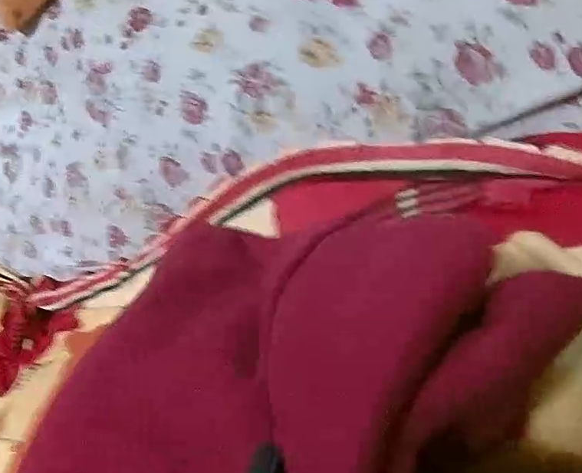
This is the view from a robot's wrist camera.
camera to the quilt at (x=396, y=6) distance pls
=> 278 millimetres
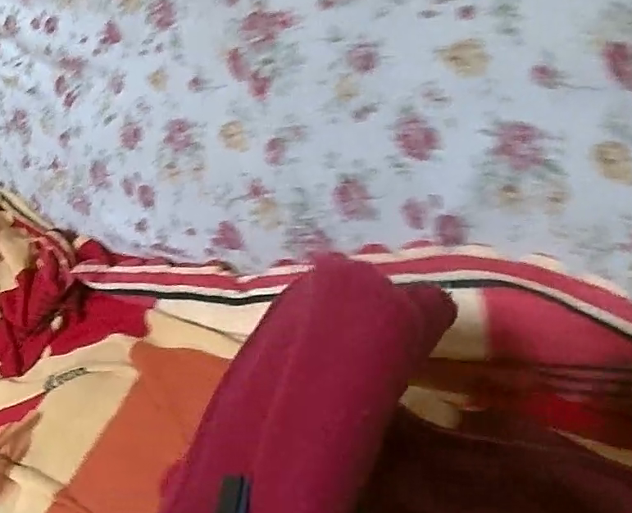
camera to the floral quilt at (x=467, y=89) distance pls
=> 272 millimetres
